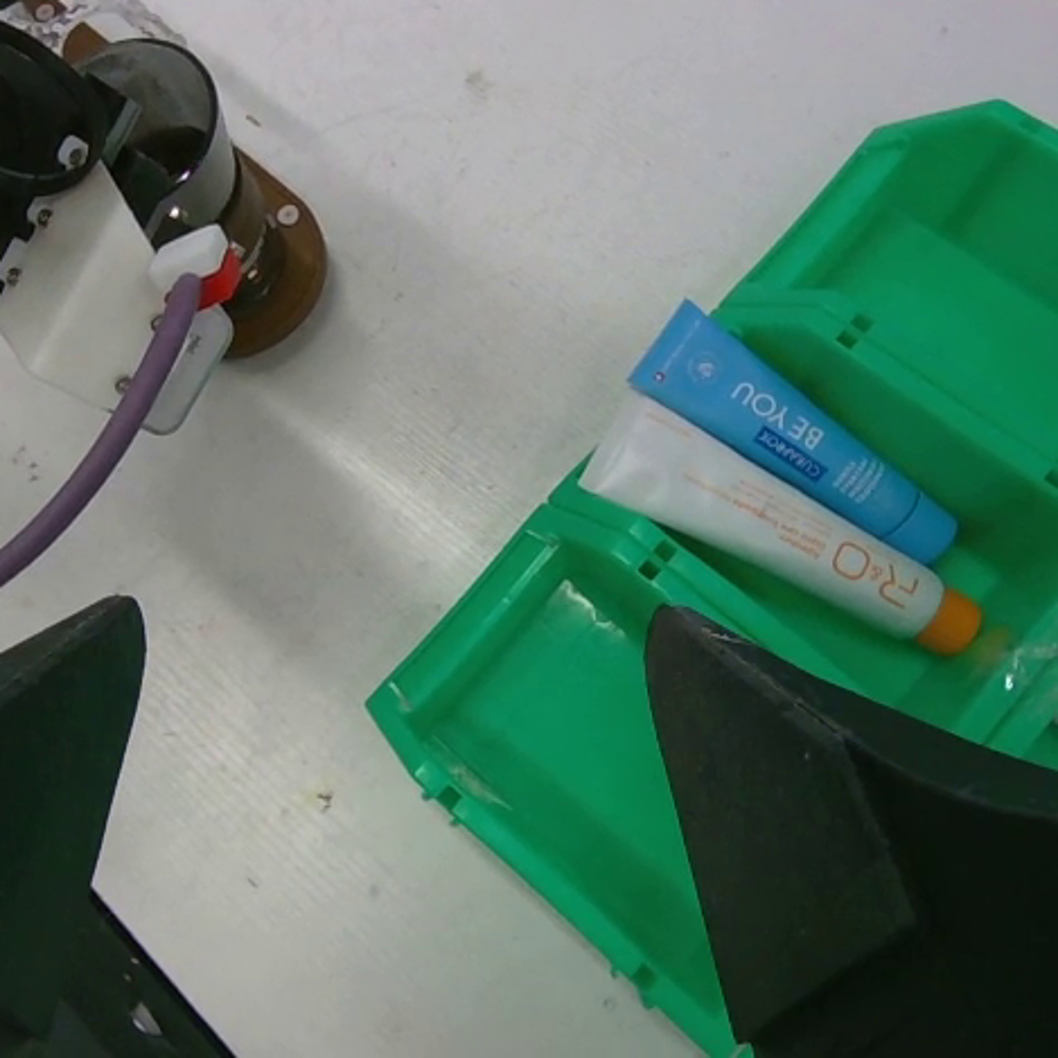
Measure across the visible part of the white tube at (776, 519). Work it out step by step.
True span: about 16.7 cm
Opposite edges: (606, 438), (981, 617)
Apparent span = sqrt((981 - 606)^2 + (617 - 438)^2) = 416 px
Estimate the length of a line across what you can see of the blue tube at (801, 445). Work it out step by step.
True span: about 14.8 cm
Opposite edges: (657, 341), (947, 550)
Apparent span = sqrt((947 - 657)^2 + (550 - 341)^2) = 357 px
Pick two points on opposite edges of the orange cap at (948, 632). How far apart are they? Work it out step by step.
True span: about 2.5 cm
Opposite edges: (936, 653), (969, 599)
Apparent span = sqrt((969 - 936)^2 + (653 - 599)^2) = 63 px
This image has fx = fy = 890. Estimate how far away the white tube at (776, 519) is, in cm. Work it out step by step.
Depth = focal length * true span / apparent span = 890 * 16.7 / 416 = 35.7 cm
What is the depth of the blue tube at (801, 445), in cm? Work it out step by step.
Depth = focal length * true span / apparent span = 890 * 14.8 / 357 = 36.9 cm
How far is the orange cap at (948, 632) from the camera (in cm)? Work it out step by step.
Depth = focal length * true span / apparent span = 890 * 2.5 / 63 = 35.3 cm
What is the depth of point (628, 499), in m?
0.370
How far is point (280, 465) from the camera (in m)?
0.454
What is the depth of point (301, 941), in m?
0.395
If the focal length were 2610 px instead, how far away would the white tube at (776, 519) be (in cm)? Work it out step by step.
Depth = focal length * true span / apparent span = 2610 * 16.7 / 416 = 104.8 cm
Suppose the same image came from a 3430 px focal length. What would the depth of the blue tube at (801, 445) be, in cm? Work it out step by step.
Depth = focal length * true span / apparent span = 3430 * 14.8 / 357 = 142.2 cm
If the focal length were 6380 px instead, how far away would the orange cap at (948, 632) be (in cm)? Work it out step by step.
Depth = focal length * true span / apparent span = 6380 * 2.5 / 63 = 253.2 cm
